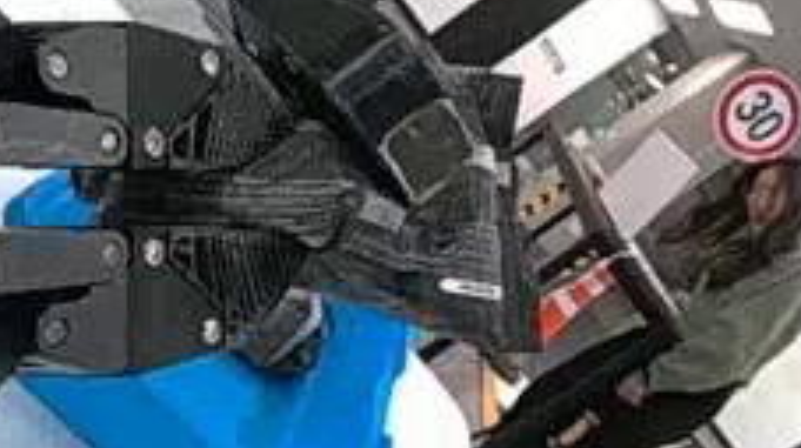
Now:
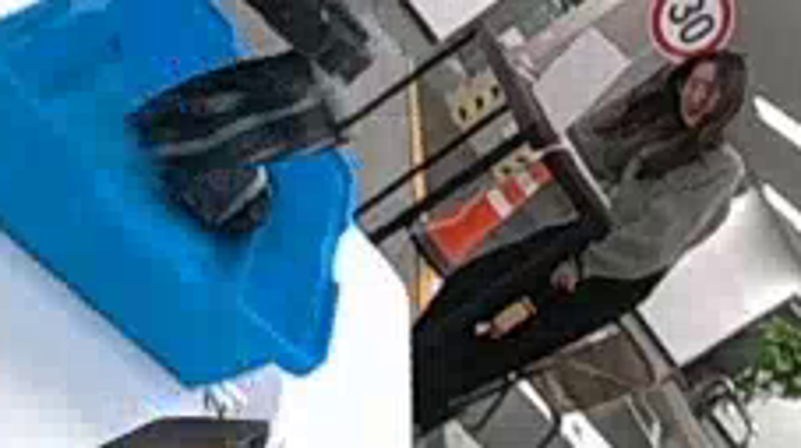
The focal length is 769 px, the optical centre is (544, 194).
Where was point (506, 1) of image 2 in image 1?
[573, 99]
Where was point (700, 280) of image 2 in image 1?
[772, 381]
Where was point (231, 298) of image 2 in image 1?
out of view
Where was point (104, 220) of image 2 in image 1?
[142, 393]
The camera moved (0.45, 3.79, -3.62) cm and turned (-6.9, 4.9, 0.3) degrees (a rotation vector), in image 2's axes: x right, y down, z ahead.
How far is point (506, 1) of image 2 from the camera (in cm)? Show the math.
Match in image 1: (573, 99)
Lens distortion: small
Corrected for the turn = (573, 99) rotated by (6.9, -4.9, -0.3) degrees = (506, 3)
Parallax in y = 3 − 1 = 2 px, too small to triangulate
Depth by eye ≈ 760.0 cm
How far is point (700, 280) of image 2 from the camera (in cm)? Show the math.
Match in image 1: (772, 381)
Lens distortion: small
Corrected for the turn = (772, 381) rotated by (6.9, -4.9, -0.3) degrees = (699, 281)
Parallax in x = 699 − 700 = -1 px, too small to triangulate
Depth by eye ≈ 901.1 cm
